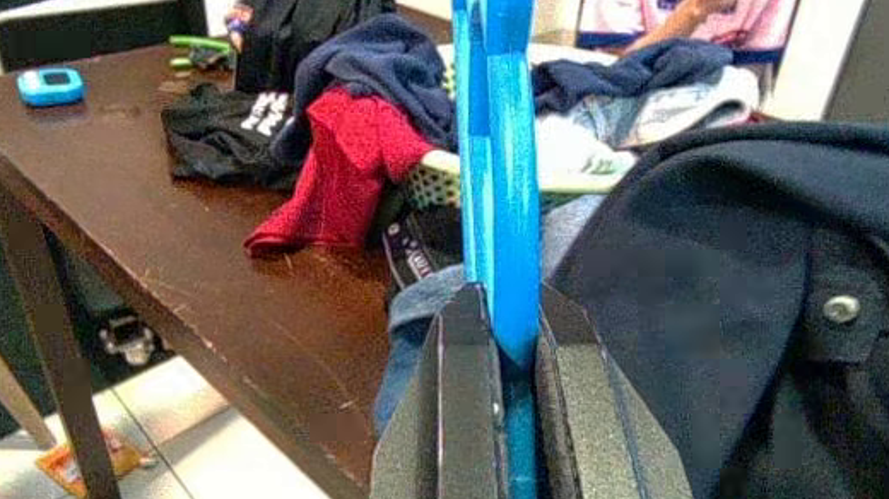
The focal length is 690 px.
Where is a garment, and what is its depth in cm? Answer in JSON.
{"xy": [368, 146], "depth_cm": 49.2}
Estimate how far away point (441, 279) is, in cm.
35.8
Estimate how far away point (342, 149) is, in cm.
50.5
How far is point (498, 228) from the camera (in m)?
0.085
